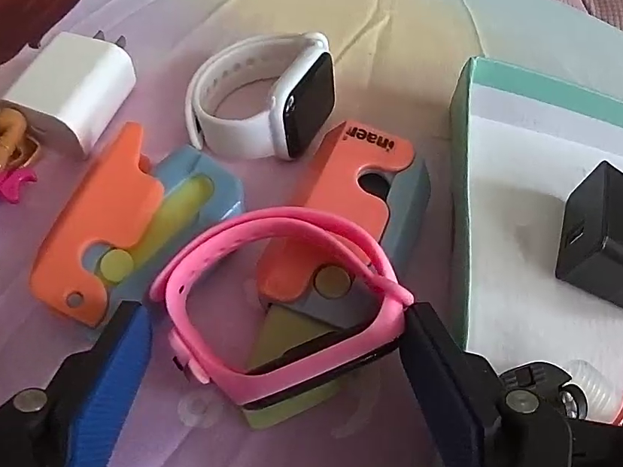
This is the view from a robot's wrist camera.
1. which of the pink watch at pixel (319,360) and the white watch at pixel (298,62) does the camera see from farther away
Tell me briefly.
The farther one is the white watch.
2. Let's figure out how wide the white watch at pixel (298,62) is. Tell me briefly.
It's about 6 centimetres across.
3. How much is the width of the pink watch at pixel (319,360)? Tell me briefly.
6 centimetres wide.
